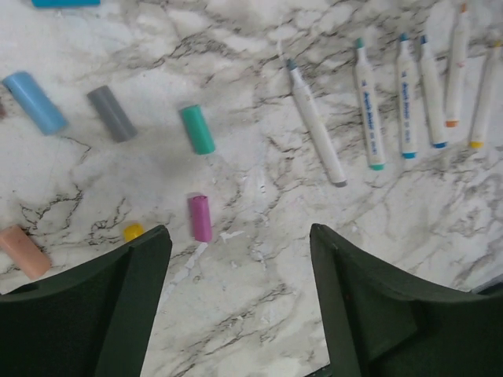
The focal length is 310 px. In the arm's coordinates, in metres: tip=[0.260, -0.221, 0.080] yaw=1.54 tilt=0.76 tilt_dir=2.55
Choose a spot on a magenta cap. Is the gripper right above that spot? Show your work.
Magenta cap: at (198, 203)
Spot straight below the gripper: (197, 198)
Error right in the picture ≈ 0.001 m
Error up in the picture ≈ -0.004 m
Picture right, in the arm's axes = (cos(yaw), sin(yaw)) = (cos(1.54), sin(1.54)) = (0.031, 1.000)
Picture up, in the arm's axes = (-sin(yaw), cos(yaw)) = (-1.000, 0.031)
Move = error right * picture right + error up * picture up = 0.001 * (0.031, 1.000) + (-0.004) * (-1.000, 0.031) = (0.004, 0.001) m
Target = tip + move = (0.260, -0.221) + (0.004, 0.001) = (0.264, -0.220) m
Length of the move = sqrt(0.004^2 + 0.001^2) = 0.004 m
Lined up (within 0.02 m)? 0.004 < 0.02, so yes
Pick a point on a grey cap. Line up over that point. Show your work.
Grey cap: at (122, 131)
Spot straight below the gripper: (197, 198)
Error right in the picture ≈ -0.041 m
Error up in the picture ≈ 0.046 m
Picture right, in the arm's axes = (cos(yaw), sin(yaw)) = (cos(1.54), sin(1.54)) = (0.031, 1.000)
Picture up, in the arm's axes = (-sin(yaw), cos(yaw)) = (-1.000, 0.031)
Move = error right * picture right + error up * picture up = -0.041 * (0.031, 1.000) + 0.046 * (-1.000, 0.031) = (-0.047, -0.040) m
Target = tip + move = (0.260, -0.221) + (-0.047, -0.040) = (0.213, -0.261) m
Length of the move = sqrt((-0.047)^2 + (-0.040)^2) = 0.062 m
Lined up before the move (within 0.02 m)? 0.062 >= 0.02, so no
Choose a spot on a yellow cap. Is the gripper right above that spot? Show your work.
Yellow cap: at (128, 232)
Spot straight below the gripper: (197, 198)
Error right in the picture ≈ -0.045 m
Error up in the picture ≈ -0.016 m
Picture right, in the arm's axes = (cos(yaw), sin(yaw)) = (cos(1.54), sin(1.54)) = (0.031, 1.000)
Picture up, in the arm's axes = (-sin(yaw), cos(yaw)) = (-1.000, 0.031)
Move = error right * picture right + error up * picture up = -0.045 * (0.031, 1.000) + (-0.016) * (-1.000, 0.031) = (0.015, -0.045) m
Target = tip + move = (0.260, -0.221) + (0.015, -0.045) = (0.275, -0.266) m
Length of the move = sqrt(0.015^2 + (-0.045)^2) = 0.047 m
Lined up (within 0.02 m)? 0.047 >= 0.02, so no
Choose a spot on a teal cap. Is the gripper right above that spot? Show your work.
Teal cap: at (192, 117)
Spot straight below the gripper: (197, 198)
Error right in the picture ≈ -0.001 m
Error up in the picture ≈ 0.053 m
Picture right, in the arm's axes = (cos(yaw), sin(yaw)) = (cos(1.54), sin(1.54)) = (0.031, 1.000)
Picture up, in the arm's axes = (-sin(yaw), cos(yaw)) = (-1.000, 0.031)
Move = error right * picture right + error up * picture up = -0.001 * (0.031, 1.000) + 0.053 * (-1.000, 0.031) = (-0.053, 0.001) m
Target = tip + move = (0.260, -0.221) + (-0.053, 0.001) = (0.207, -0.220) m
Length of the move = sqrt((-0.053)^2 + 0.001^2) = 0.053 m
Lined up (within 0.02 m)? 0.053 >= 0.02, so no
